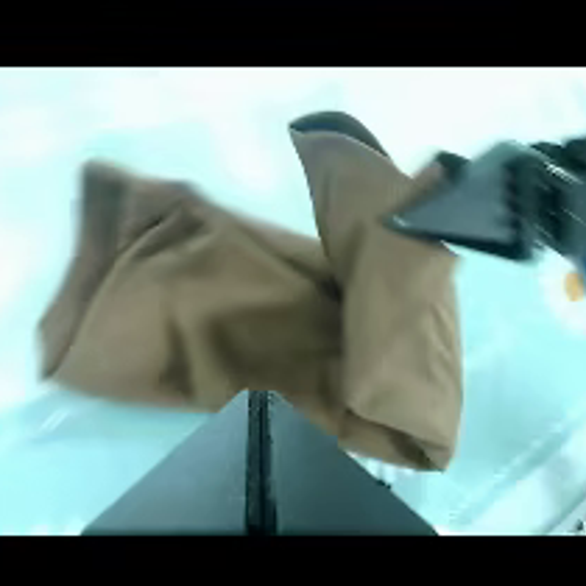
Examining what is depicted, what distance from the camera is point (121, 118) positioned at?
50.4 centimetres

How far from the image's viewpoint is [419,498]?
579 millimetres

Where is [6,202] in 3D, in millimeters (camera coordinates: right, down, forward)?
(-192, -61, 447)

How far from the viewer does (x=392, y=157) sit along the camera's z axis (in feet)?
2.113

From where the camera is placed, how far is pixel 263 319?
517mm

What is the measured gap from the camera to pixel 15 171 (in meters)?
0.455

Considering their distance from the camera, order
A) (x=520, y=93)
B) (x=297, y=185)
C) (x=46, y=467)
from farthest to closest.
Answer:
(x=520, y=93) > (x=297, y=185) > (x=46, y=467)

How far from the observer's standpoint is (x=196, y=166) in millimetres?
530

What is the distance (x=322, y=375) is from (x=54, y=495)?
214mm

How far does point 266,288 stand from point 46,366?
175 millimetres

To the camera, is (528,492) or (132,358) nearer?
(132,358)

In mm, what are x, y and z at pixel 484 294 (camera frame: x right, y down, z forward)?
(190, 1, 673)

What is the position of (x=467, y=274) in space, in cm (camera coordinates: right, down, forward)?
(17.1, -1.8, 66.6)

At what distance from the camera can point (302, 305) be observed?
53.2 cm

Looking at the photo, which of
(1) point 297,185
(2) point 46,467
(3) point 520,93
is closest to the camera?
(2) point 46,467

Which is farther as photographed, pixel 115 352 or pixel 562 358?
pixel 562 358

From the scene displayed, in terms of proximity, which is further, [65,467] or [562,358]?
[562,358]

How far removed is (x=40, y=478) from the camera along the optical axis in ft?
1.386

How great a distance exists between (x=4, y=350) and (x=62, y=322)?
0.138 ft

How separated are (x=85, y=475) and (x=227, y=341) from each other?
13.9cm

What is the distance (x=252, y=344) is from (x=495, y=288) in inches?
11.61

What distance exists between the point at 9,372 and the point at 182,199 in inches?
7.18

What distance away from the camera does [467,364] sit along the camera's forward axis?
639mm
